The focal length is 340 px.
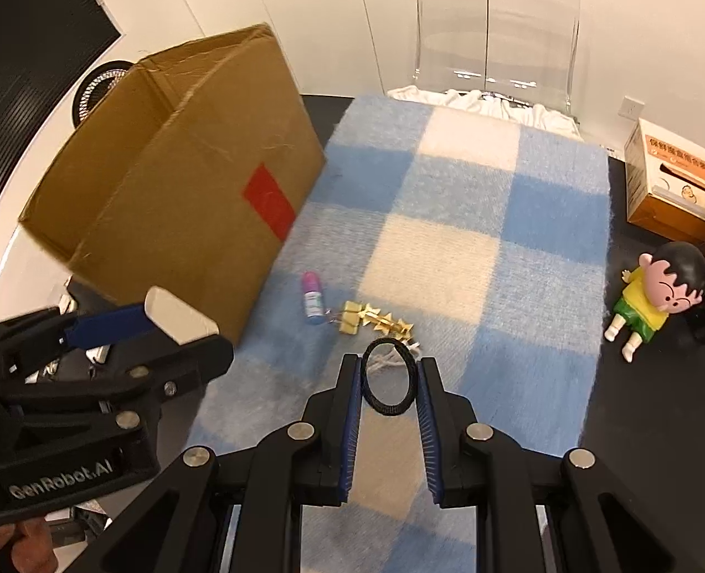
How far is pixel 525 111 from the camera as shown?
0.75 meters

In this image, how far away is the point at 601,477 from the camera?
1.92 inches

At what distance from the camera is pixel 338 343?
0.35 metres

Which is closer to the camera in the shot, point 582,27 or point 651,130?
point 651,130

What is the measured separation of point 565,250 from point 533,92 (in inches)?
28.26

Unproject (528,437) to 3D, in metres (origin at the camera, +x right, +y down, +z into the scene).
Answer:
(0.162, 0.145, 0.269)

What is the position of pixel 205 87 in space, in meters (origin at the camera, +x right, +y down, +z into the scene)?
(-0.123, -0.158, 0.224)

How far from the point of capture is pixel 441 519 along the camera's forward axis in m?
0.26

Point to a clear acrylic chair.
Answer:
(497, 34)

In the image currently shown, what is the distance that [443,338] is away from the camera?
32.6cm

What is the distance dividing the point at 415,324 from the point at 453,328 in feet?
0.13

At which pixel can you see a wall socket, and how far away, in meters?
(630, 107), 0.775 meters

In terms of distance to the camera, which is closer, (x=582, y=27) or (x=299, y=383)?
(x=299, y=383)

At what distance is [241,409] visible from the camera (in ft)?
1.14

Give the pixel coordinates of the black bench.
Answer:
(676,400)

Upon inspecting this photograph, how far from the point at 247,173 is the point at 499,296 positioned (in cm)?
28.0

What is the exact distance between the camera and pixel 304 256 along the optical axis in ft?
1.30

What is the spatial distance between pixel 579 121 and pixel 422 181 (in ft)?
3.50

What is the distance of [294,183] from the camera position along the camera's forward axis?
15.39 inches

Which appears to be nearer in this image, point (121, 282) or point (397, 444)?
point (121, 282)
